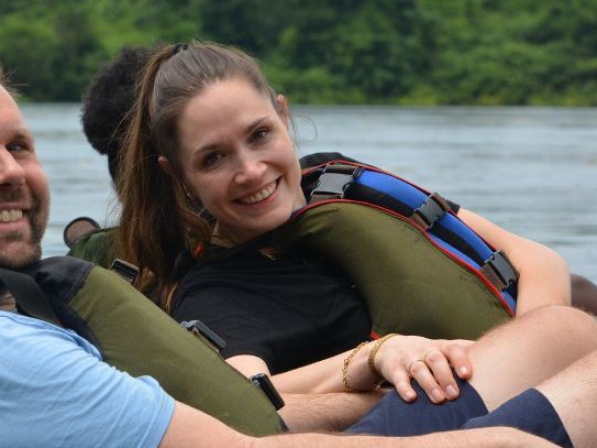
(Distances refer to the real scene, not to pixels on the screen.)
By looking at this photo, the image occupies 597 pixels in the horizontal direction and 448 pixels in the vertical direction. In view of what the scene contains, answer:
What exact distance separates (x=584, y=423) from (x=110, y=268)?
9.35ft

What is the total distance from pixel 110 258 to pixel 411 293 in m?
1.31

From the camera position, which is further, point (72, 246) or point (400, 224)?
point (72, 246)

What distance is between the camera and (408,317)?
978 cm

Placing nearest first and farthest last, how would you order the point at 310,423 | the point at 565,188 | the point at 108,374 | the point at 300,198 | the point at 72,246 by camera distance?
1. the point at 108,374
2. the point at 310,423
3. the point at 300,198
4. the point at 72,246
5. the point at 565,188

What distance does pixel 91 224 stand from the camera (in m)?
13.1

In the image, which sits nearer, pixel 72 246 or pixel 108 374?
pixel 108 374

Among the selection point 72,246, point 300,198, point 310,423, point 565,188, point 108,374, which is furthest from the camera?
point 565,188

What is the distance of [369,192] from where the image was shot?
1017 cm

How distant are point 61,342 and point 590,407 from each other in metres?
1.21

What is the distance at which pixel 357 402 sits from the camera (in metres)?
8.59

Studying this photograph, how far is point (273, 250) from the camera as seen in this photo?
32.5 ft

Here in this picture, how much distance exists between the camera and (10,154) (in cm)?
760

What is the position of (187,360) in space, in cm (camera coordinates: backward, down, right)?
(-787, 30, -24)

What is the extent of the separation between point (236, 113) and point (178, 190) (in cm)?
47

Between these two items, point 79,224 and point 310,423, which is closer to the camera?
point 310,423

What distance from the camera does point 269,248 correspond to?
9.91 meters

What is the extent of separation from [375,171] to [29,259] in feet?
9.38

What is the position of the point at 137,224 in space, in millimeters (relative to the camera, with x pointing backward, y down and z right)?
(-10094, 0, -450)

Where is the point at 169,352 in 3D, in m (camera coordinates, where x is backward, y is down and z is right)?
(-7.84, 0.28, -0.28)

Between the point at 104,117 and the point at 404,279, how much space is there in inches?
68.1

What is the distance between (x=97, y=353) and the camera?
7.46m

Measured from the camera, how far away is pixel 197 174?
9683mm
